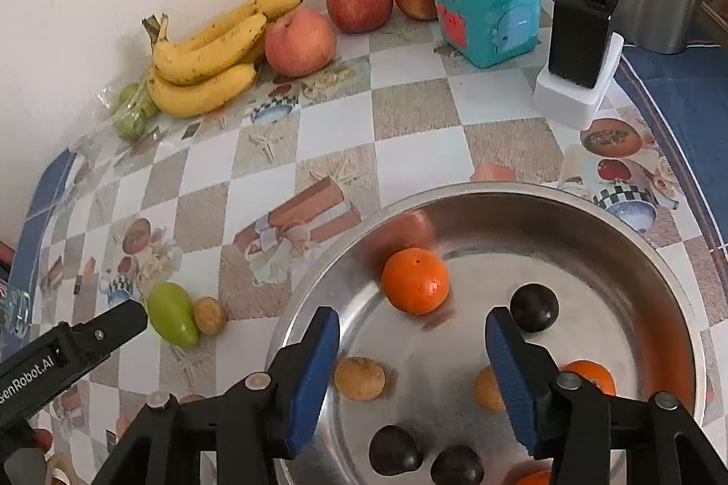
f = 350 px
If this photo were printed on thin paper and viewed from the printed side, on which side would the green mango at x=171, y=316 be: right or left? Left
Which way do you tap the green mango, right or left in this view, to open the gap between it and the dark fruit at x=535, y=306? Left
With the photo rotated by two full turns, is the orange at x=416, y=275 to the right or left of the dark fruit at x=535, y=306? Left
